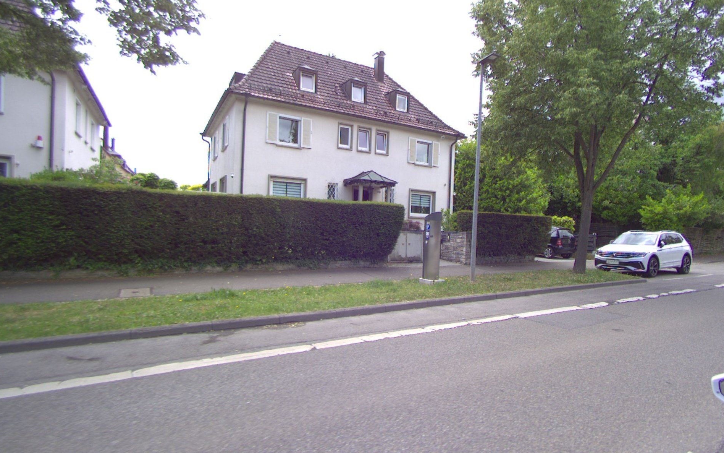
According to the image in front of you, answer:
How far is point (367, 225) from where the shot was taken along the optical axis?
1167 cm

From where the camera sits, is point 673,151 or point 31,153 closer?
point 31,153

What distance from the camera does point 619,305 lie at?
25.1 ft

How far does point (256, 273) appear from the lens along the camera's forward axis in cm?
999

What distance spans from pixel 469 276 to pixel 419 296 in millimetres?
3169

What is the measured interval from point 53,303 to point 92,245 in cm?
252

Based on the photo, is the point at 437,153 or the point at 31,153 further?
the point at 437,153

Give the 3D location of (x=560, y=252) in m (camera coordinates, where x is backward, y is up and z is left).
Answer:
(-19.24, -1.29, -10.23)

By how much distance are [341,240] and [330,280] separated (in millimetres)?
2140

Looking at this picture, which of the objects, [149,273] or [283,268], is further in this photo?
[283,268]

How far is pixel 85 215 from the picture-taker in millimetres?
8430

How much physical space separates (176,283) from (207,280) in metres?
0.66

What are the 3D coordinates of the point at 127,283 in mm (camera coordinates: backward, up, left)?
(-8167, -1186, 5065)

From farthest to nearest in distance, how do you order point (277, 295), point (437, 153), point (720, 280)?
1. point (437, 153)
2. point (720, 280)
3. point (277, 295)

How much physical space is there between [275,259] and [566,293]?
25.0 feet

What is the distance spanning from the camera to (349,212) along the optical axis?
1136 cm

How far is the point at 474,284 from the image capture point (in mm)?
9203

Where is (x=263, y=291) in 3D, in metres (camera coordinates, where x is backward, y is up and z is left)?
(-8.05, -1.34, 2.11)

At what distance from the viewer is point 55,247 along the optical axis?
828 centimetres

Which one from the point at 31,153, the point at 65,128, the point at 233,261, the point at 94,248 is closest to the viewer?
the point at 94,248

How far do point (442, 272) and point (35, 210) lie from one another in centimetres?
1013

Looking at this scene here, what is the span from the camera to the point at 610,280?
11.1m

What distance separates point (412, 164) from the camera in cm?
2151
